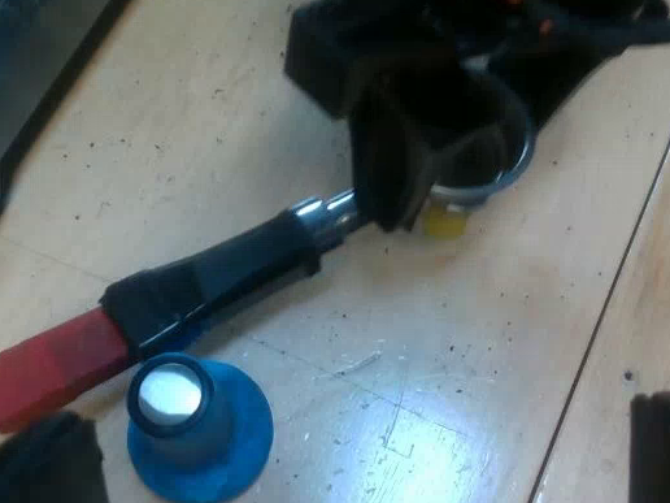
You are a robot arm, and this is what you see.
Operator: Which is at a greater distance from the camera, the wooden bench at (461, 372) or the spot at pixel (435, 47)?
Robot: The wooden bench at (461, 372)
Operator: what is distance of the round basket at (505, 165) to the camera
Round it.
Robot: 28 centimeters
Operator: What is the depth value of the spot at pixel (195, 190)? Round it.
Robot: 32 centimeters
Operator: distance the wooden bench at (461, 372) and the round basket at (505, 165)
Round it.
Robot: 8 centimeters
Operator: Please identify which of the spot at pixel (394, 221) and the spot at pixel (653, 190) is nearest the camera.
Robot: The spot at pixel (394, 221)
